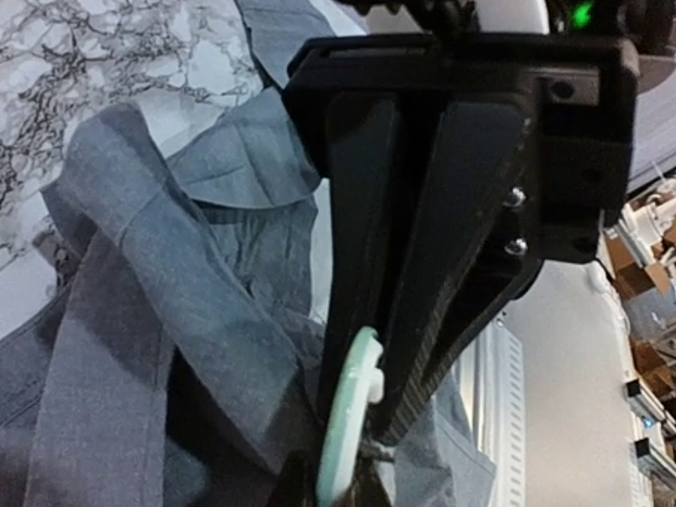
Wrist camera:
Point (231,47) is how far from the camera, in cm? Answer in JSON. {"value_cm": 36.8}
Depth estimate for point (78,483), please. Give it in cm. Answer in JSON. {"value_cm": 11.7}
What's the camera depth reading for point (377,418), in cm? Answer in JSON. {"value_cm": 10.3}
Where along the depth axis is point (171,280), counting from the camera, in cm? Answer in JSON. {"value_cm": 12.4}
